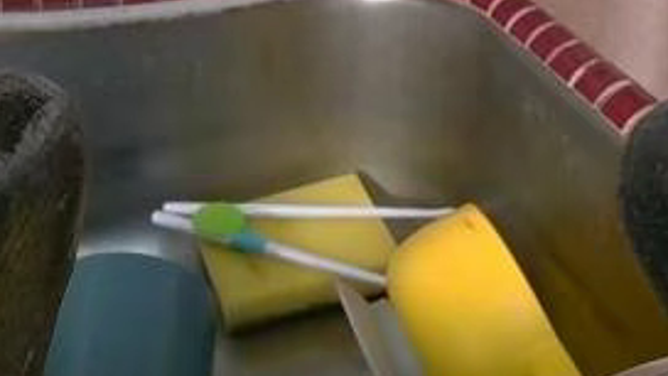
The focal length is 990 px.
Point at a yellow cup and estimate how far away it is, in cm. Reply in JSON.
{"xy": [502, 369], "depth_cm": 34.8}
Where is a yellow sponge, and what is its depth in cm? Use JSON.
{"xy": [256, 288], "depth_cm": 48.2}
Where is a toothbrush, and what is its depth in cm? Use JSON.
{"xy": [217, 222], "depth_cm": 50.3}
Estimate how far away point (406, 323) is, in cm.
37.3
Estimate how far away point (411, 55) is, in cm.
50.5
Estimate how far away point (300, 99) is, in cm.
51.9
